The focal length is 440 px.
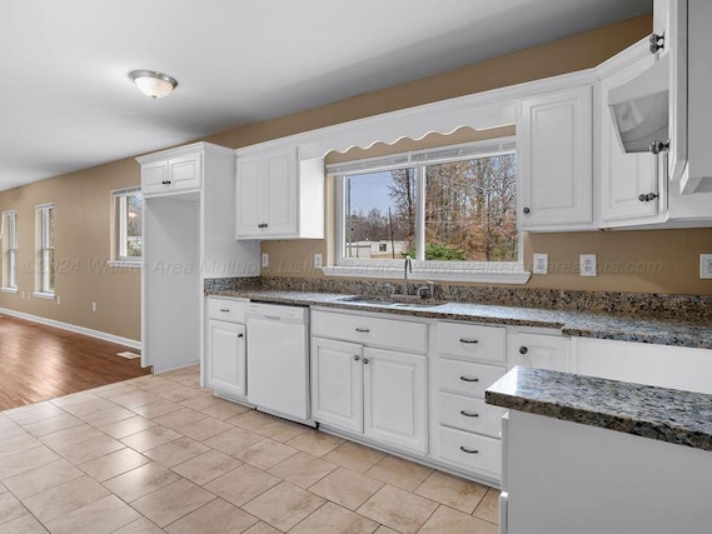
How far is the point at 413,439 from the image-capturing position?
255 centimetres

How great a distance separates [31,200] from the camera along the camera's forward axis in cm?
763

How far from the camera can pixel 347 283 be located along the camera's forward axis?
356cm

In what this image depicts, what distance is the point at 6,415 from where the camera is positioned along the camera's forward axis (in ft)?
10.7

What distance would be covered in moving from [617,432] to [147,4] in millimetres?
2694

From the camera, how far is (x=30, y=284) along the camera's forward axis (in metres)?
7.76

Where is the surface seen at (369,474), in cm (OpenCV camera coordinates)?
(8, 117, 247)

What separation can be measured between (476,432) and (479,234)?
4.38ft

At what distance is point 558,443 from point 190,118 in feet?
13.7

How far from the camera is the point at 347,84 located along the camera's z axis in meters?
3.30

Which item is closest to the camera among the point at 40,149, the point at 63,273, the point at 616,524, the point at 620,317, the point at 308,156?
the point at 616,524

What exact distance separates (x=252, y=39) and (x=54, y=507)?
275 cm

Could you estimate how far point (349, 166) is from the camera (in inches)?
142

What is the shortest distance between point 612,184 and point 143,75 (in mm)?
3022

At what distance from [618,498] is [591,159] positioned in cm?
196

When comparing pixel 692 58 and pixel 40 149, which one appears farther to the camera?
pixel 40 149

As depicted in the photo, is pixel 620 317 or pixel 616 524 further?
pixel 620 317

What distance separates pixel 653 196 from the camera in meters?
1.98

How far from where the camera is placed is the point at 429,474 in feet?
8.13

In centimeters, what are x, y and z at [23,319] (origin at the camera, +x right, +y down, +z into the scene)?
(-612, 97, 781)

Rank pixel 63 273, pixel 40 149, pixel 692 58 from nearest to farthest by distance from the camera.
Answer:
pixel 692 58 < pixel 40 149 < pixel 63 273

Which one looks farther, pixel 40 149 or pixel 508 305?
pixel 40 149

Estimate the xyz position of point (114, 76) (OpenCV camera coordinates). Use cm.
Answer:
(-175, -138, 311)
